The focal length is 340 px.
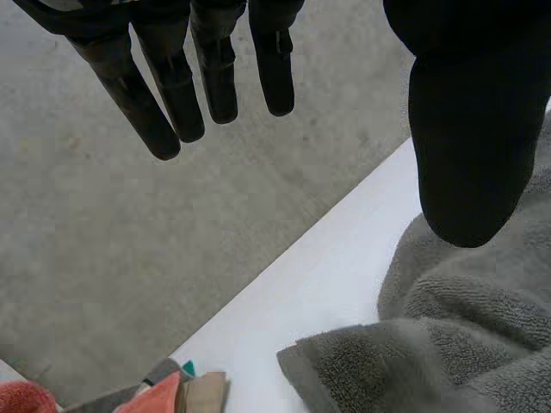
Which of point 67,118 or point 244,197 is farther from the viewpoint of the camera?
point 244,197

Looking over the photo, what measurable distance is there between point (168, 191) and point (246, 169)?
16.3cm

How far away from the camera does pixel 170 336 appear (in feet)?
2.316

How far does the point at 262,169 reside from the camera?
719 millimetres

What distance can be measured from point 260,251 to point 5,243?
1.518ft

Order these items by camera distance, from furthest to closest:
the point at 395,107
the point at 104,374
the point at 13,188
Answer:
the point at 395,107
the point at 104,374
the point at 13,188

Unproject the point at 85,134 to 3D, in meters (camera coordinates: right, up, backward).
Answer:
(-0.329, 0.129, -0.579)

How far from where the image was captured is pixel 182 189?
2.175 feet

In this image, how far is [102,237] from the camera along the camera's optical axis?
62.2 centimetres

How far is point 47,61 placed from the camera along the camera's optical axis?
1.762ft

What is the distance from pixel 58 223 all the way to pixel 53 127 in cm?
16.4

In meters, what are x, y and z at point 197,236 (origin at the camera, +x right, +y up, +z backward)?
(-0.161, -0.055, -0.692)

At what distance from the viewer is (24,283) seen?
1.922ft

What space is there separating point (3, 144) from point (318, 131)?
57.1 centimetres

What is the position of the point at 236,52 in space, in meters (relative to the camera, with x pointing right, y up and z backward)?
(-0.078, 0.304, -0.654)

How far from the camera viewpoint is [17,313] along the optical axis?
0.591 m

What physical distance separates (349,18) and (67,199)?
2.177ft

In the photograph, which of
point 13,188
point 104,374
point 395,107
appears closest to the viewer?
point 13,188

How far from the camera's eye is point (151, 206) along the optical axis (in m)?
0.646

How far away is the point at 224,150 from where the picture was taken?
0.680 m

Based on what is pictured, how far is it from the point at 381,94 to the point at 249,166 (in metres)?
0.358

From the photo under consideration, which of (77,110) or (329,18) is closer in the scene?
(77,110)

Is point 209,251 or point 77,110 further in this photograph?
point 209,251
